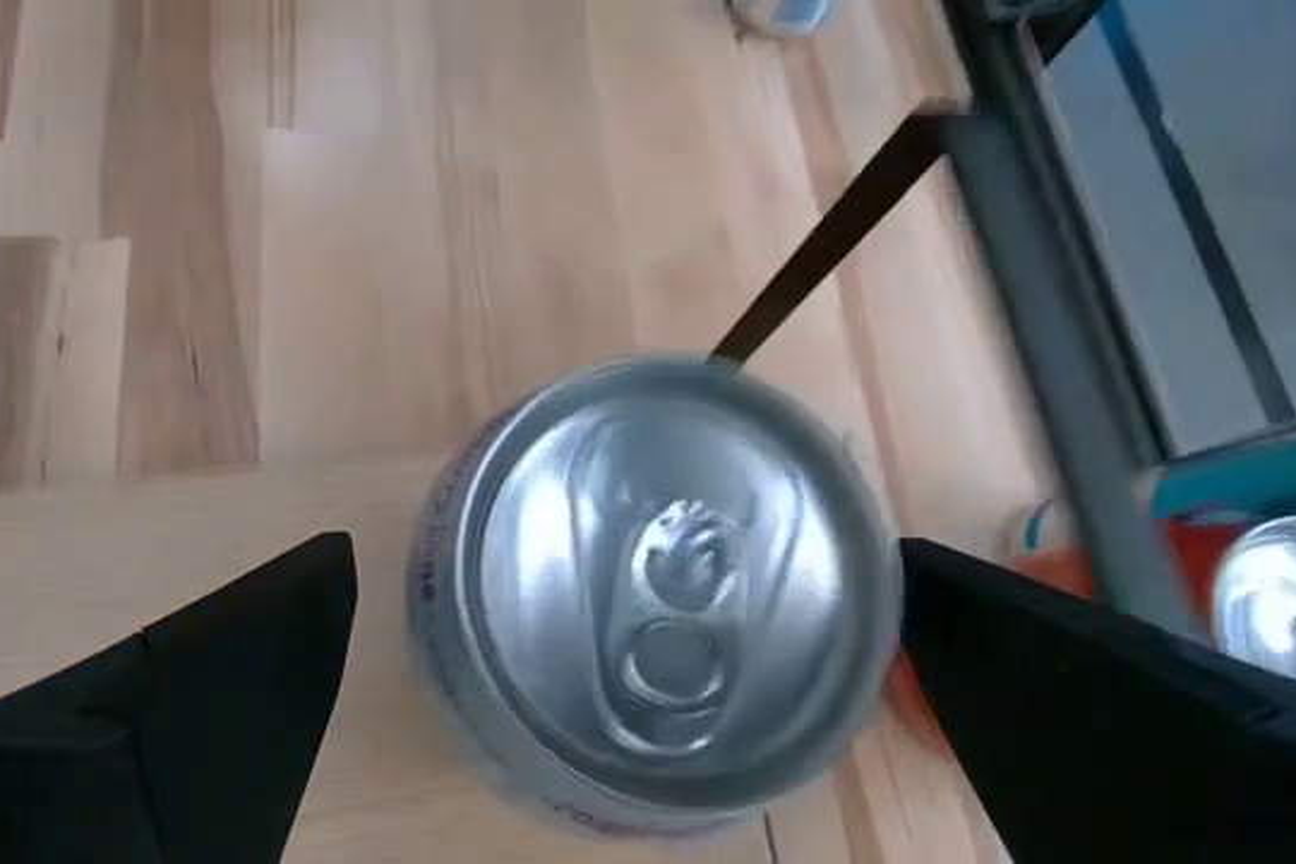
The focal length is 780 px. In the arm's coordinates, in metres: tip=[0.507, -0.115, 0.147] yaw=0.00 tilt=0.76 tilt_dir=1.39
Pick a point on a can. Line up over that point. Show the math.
Can: pixel (654, 589)
Going straight down, the gripper lands at: (644, 564)
Offset right in the picture ≈ -0.003 m
Offset up in the picture ≈ -0.007 m
Picture right, in the arm's axes = (cos(yaw), sin(yaw)) = (cos(0.00), sin(0.00)) = (1.000, 0.000)
Picture up, in the arm's axes = (-sin(yaw), cos(yaw)) = (0.000, 1.000)
Move = offset right × picture right + offset up × picture up = -0.003 × (1.000, 0.000) + (-0.007) × (0.000, 1.000) = (-0.003, -0.007) m
Target = tip + move = (0.507, -0.115) + (-0.003, -0.007) = (0.504, -0.122) m
Length of the move = √((-0.003)² + (-0.007)²) = 0.008 m
Lined up to begin with (within 0.02 m)? 0.008 < 0.02, so yes
